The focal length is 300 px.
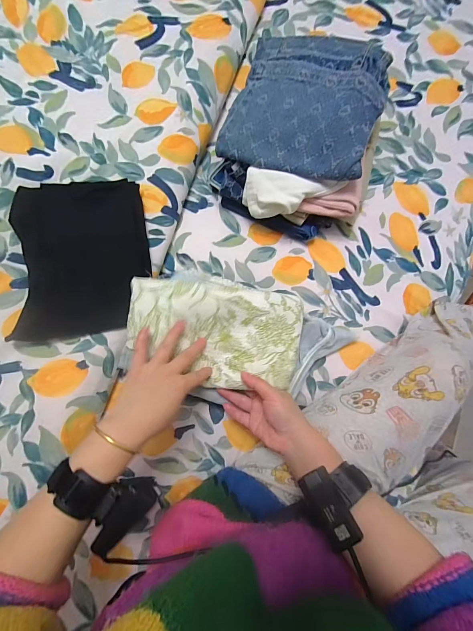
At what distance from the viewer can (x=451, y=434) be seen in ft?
3.21

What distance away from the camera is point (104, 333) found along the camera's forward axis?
459 mm

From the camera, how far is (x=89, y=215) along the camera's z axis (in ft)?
1.47

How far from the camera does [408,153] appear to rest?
55.2cm

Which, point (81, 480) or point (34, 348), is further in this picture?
point (34, 348)

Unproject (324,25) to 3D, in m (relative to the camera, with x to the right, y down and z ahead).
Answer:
(0.171, -0.564, 0.589)

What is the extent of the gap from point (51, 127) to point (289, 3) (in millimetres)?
518

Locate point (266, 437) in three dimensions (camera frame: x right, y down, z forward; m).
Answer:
(0.039, 0.160, 0.395)

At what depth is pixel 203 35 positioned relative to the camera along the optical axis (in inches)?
20.47

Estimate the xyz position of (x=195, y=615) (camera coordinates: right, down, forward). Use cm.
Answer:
(-2.9, 21.2, 21.4)

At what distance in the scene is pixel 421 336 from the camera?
0.45 metres

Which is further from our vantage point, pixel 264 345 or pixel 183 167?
pixel 183 167

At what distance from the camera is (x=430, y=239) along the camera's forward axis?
53.3 cm

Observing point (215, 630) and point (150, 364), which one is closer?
point (215, 630)

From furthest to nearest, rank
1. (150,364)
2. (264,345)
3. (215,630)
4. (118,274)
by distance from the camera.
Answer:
(118,274), (264,345), (150,364), (215,630)

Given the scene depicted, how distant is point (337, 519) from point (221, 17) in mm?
763

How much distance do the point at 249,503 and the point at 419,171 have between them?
61.5 cm

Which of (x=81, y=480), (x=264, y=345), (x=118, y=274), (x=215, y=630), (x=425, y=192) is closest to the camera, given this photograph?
(x=215, y=630)

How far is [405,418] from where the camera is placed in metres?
0.38

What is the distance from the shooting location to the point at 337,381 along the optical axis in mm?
500

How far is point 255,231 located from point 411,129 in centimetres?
35.4

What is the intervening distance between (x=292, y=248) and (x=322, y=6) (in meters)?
0.51

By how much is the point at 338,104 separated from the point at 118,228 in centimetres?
37.7
